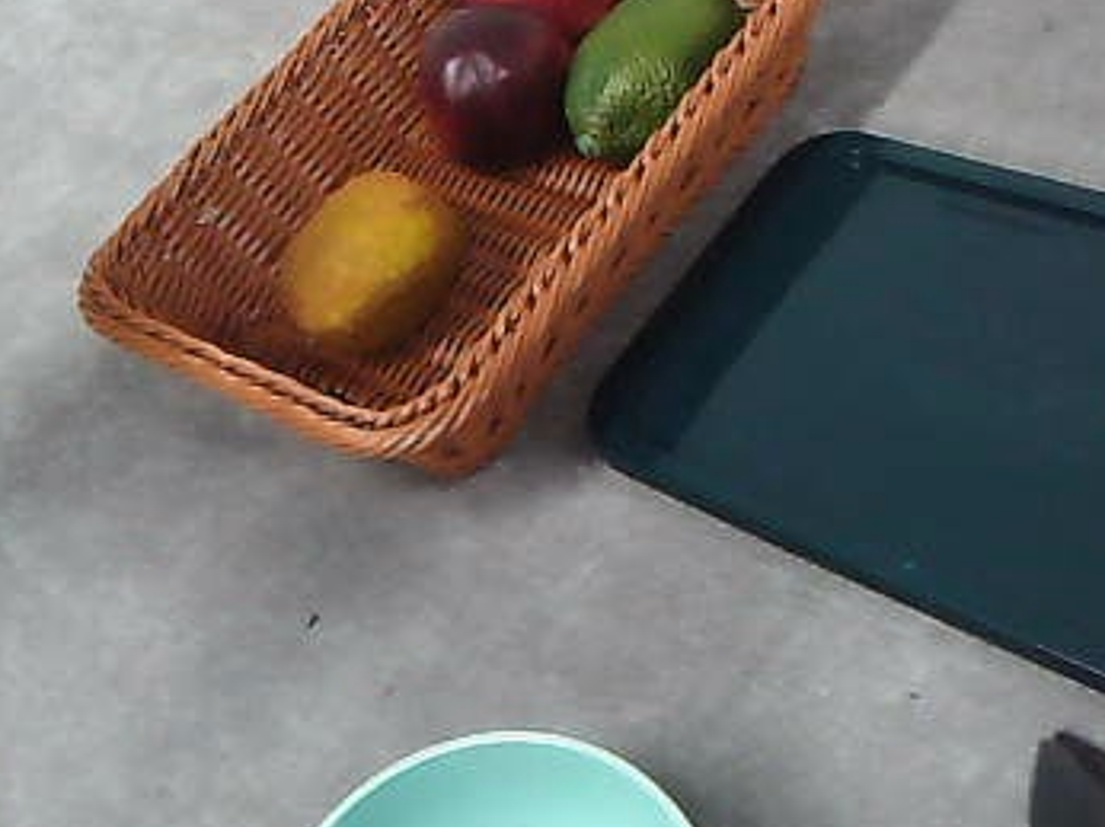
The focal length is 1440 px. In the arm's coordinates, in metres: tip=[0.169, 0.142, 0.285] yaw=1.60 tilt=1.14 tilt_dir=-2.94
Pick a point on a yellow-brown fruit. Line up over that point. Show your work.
Yellow-brown fruit: at (375, 257)
Where the gripper would land: below the picture
Error right in the picture ≈ -0.119 m
Error up in the picture ≈ 0.325 m
Picture right, in the arm's axes = (cos(yaw), sin(yaw)) = (cos(1.60), sin(1.60)) = (-0.029, 1.000)
Picture up, in the arm's axes = (-sin(yaw), cos(yaw)) = (-1.000, -0.029)
Move = error right × picture right + error up × picture up = -0.119 × (-0.029, 1.000) + 0.325 × (-1.000, -0.029) = (-0.322, -0.128) m
Target = tip + move = (0.169, 0.142) + (-0.322, -0.128) = (-0.153, 0.014) m
Distance to move = √((-0.322)² + (-0.128)²) = 0.347 m
Already lined up (within 0.02 m)? 0.347 ≥ 0.02, so no
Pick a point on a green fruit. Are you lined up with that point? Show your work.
Green fruit: at (653, 59)
Where the gripper would land: below the picture
Error right in the picture ≈ -0.012 m
Error up in the picture ≈ 0.384 m
Picture right, in the arm's axes = (cos(yaw), sin(yaw)) = (cos(1.60), sin(1.60)) = (-0.029, 1.000)
Picture up, in the arm's axes = (-sin(yaw), cos(yaw)) = (-1.000, -0.029)
Move = error right × picture right + error up × picture up = -0.012 × (-0.029, 1.000) + 0.384 × (-1.000, -0.029) = (-0.384, -0.023) m
Target = tip + move = (0.169, 0.142) + (-0.384, -0.023) = (-0.215, 0.119) m
Distance to move = √((-0.384)² + (-0.023)²) = 0.385 m
Lined up (within 0.02 m)? 0.385 ≥ 0.02, so no
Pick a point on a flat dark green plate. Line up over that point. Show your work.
Flat dark green plate: at (1052, 445)
Where the gripper would land: below the picture
Error right in the picture ≈ 0.081 m
Error up in the picture ≈ 0.227 m
Picture right, in the arm's axes = (cos(yaw), sin(yaw)) = (cos(1.60), sin(1.60)) = (-0.029, 1.000)
Picture up, in the arm's axes = (-sin(yaw), cos(yaw)) = (-1.000, -0.029)
Move = error right × picture right + error up × picture up = 0.081 × (-0.029, 1.000) + 0.227 × (-1.000, -0.029) = (-0.229, 0.074) m
Target = tip + move = (0.169, 0.142) + (-0.229, 0.074) = (-0.060, 0.216) m
Distance to move = √((-0.229)² + 0.074²) = 0.241 m
Already lined up (within 0.02 m)? 0.241 ≥ 0.02, so no
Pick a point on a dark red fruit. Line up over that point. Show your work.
Dark red fruit: at (493, 78)
Where the gripper would land: below the picture
Error right in the picture ≈ -0.071 m
Error up in the picture ≈ 0.394 m
Picture right, in the arm's axes = (cos(yaw), sin(yaw)) = (cos(1.60), sin(1.60)) = (-0.029, 1.000)
Picture up, in the arm's axes = (-sin(yaw), cos(yaw)) = (-1.000, -0.029)
Move = error right × picture right + error up × picture up = -0.071 × (-0.029, 1.000) + 0.394 × (-1.000, -0.029) = (-0.392, -0.082) m
Target = tip + move = (0.169, 0.142) + (-0.392, -0.082) = (-0.223, 0.060) m
Distance to move = √((-0.392)² + (-0.082)²) = 0.400 m
Already lined up (within 0.02 m)? 0.400 ≥ 0.02, so no
